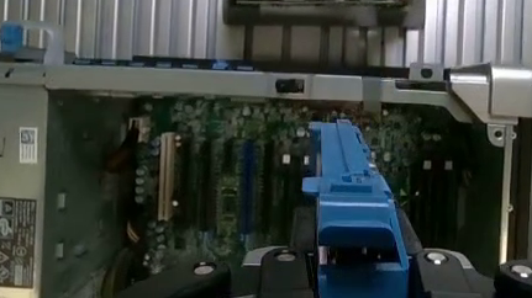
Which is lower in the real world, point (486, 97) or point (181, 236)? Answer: point (181, 236)
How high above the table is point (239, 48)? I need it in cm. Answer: 0.0
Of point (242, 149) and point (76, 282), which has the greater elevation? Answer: point (76, 282)
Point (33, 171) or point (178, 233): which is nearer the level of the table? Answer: point (178, 233)
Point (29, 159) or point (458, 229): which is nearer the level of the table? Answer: point (458, 229)
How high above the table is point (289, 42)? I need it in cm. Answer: 0.0
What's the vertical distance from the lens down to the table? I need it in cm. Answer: 50.4
